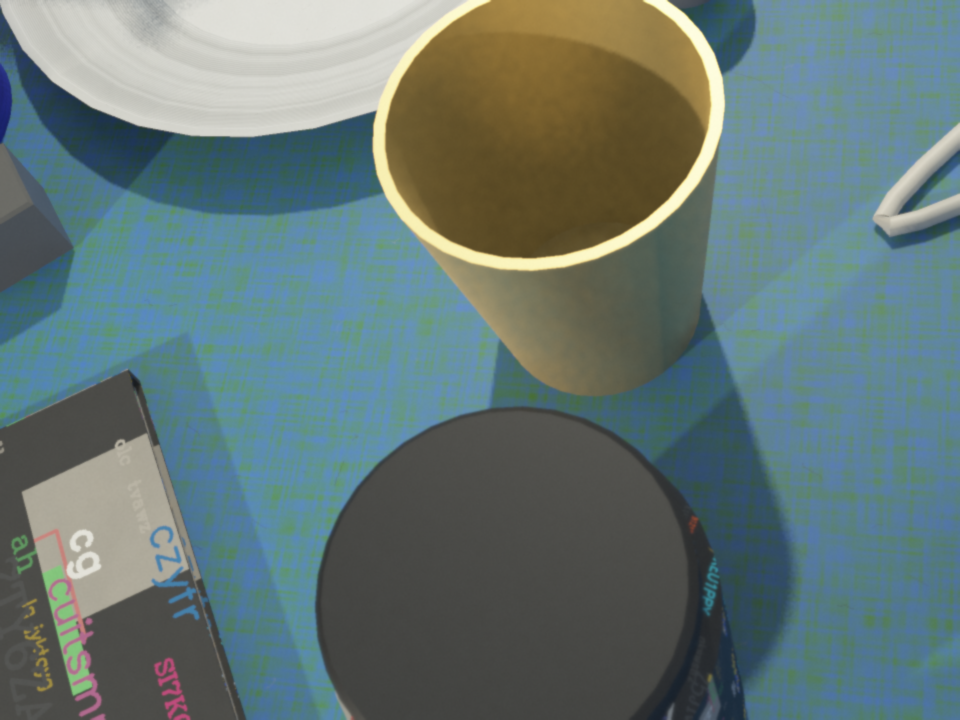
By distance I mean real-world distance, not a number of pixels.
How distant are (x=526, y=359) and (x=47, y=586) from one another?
16.7 cm

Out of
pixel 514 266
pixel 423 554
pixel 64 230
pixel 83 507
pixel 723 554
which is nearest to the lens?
pixel 423 554

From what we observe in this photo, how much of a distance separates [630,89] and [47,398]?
22.8 centimetres

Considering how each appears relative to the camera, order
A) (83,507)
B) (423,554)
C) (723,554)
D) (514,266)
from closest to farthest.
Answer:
(423,554)
(514,266)
(723,554)
(83,507)

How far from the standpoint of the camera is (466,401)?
451 millimetres

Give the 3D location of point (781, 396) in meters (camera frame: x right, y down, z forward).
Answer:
(0.092, 0.011, 0.429)

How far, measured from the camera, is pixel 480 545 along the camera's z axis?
0.960 feet

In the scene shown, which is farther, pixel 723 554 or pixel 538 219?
pixel 538 219

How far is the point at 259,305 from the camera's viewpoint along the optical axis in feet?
1.591

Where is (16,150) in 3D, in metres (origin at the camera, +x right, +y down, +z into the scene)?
(-0.177, -0.080, 0.540)

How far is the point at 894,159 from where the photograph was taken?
1.498ft

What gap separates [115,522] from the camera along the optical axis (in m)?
0.447

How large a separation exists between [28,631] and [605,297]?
0.212 m

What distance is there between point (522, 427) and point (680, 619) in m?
0.054

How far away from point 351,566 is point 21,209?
0.248 m

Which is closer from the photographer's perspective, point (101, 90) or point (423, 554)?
point (423, 554)

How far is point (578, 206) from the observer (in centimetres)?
45.8

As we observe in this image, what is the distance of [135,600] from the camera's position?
43.4cm

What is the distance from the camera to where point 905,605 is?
39.4 cm

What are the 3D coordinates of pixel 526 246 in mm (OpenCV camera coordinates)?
(15, -37, 461)

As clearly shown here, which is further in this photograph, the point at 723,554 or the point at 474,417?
the point at 723,554

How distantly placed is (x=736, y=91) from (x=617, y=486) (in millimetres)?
231

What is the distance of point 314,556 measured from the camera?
1.441ft
